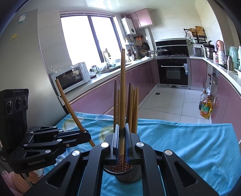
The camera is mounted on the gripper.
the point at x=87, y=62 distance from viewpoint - 1.47m
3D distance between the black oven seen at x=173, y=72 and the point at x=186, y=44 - 0.91m
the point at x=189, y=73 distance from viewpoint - 1.56m
